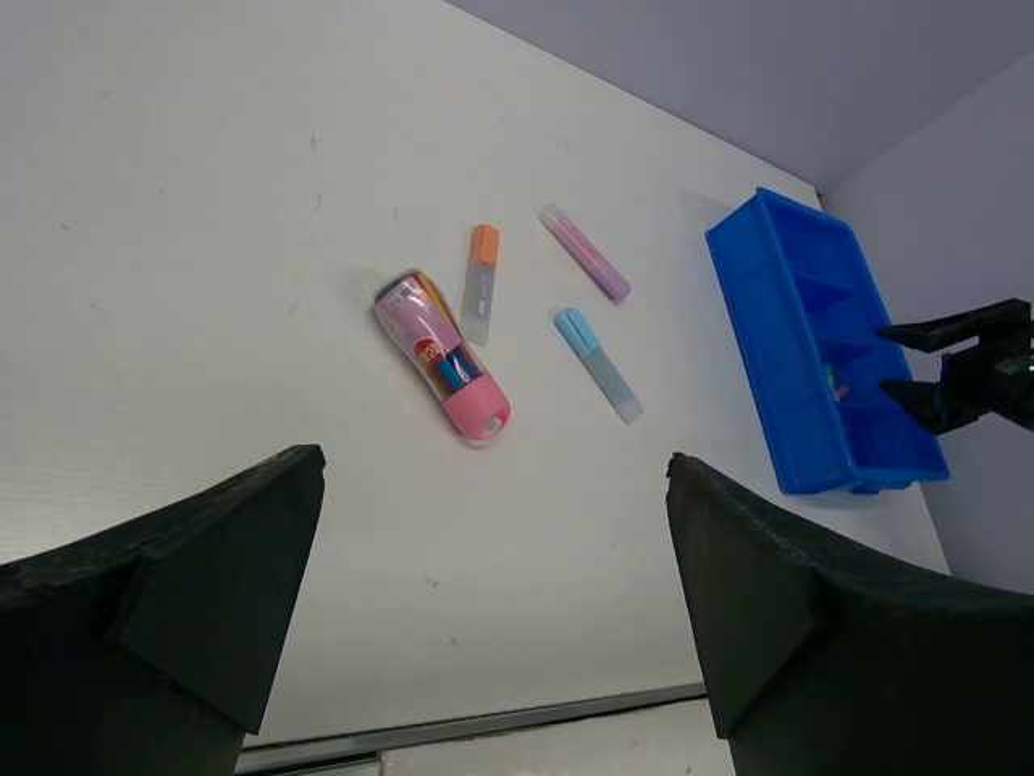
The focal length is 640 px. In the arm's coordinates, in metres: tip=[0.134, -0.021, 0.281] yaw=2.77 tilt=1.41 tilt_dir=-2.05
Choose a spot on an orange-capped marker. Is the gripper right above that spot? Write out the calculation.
Orange-capped marker: pixel (482, 283)
Where the gripper would land: (245, 617)
Gap right in the picture ≈ 0.132 m
Gap up in the picture ≈ 0.279 m
Picture right, in the arm's axes = (cos(yaw), sin(yaw)) = (cos(2.77), sin(2.77)) = (-0.932, 0.363)
Picture up, in the arm's axes = (-sin(yaw), cos(yaw)) = (-0.363, -0.932)
Move = gap right × picture right + gap up × picture up = 0.132 × (-0.932, 0.363) + 0.279 × (-0.363, -0.932) = (-0.224, -0.212) m
Goal = tip + move = (0.134, -0.021) + (-0.224, -0.212) = (-0.090, -0.233) m
Length of the move = √((-0.224)² + (-0.212)²) = 0.308 m
Lined up (within 0.02 m)? 0.308 ≥ 0.02, so no
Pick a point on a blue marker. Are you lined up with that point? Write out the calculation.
Blue marker: pixel (598, 364)
Where the gripper would land: (245, 617)
Gap right in the picture ≈ 0.257 m
Gap up in the picture ≈ 0.243 m
Picture right, in the arm's axes = (cos(yaw), sin(yaw)) = (cos(2.77), sin(2.77)) = (-0.932, 0.363)
Picture up, in the arm's axes = (-sin(yaw), cos(yaw)) = (-0.363, -0.932)
Move = gap right × picture right + gap up × picture up = 0.257 × (-0.932, 0.363) + 0.243 × (-0.363, -0.932) = (-0.328, -0.133) m
Goal = tip + move = (0.134, -0.021) + (-0.328, -0.133) = (-0.194, -0.154) m
Length of the move = √((-0.328)² + (-0.133)²) = 0.354 m
Lined up (within 0.02 m)? 0.354 ≥ 0.02, so no
